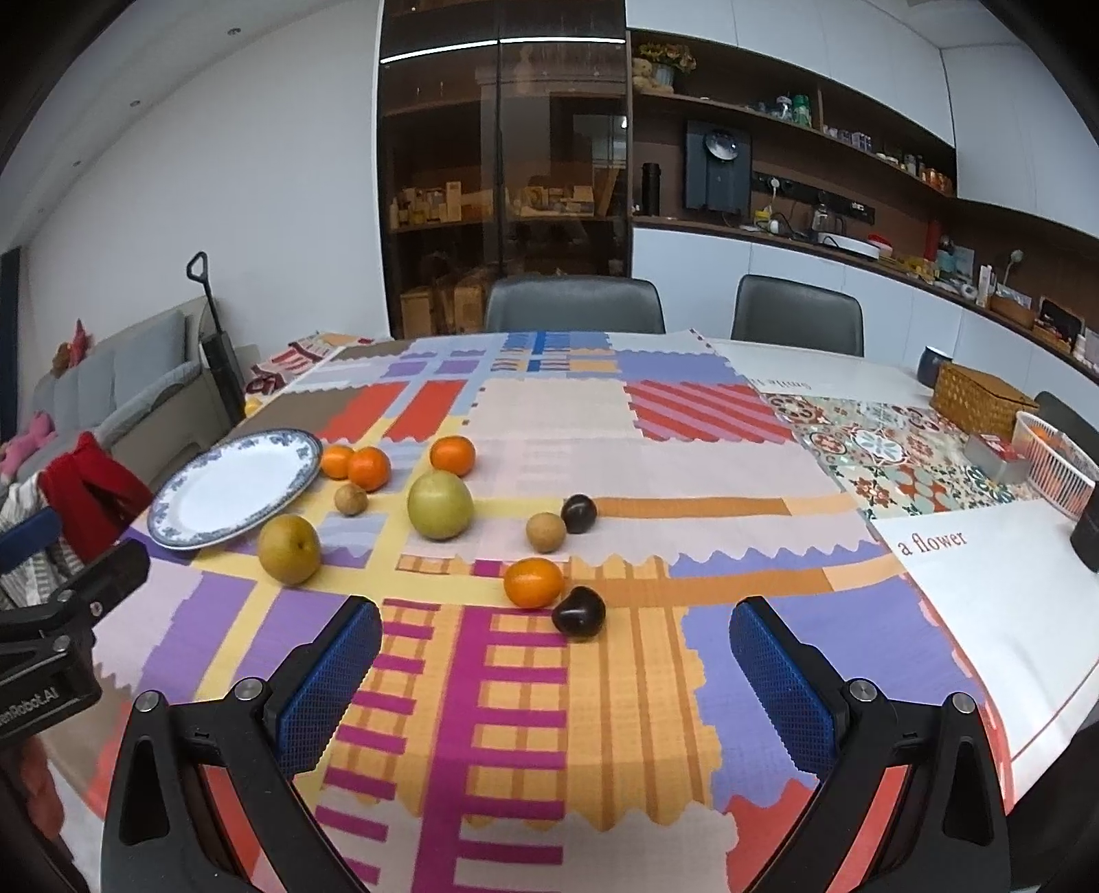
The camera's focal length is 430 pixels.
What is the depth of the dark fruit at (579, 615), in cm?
23.5
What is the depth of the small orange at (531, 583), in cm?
25.1
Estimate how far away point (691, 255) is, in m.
1.128
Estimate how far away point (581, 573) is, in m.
0.271
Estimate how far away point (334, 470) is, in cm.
35.3
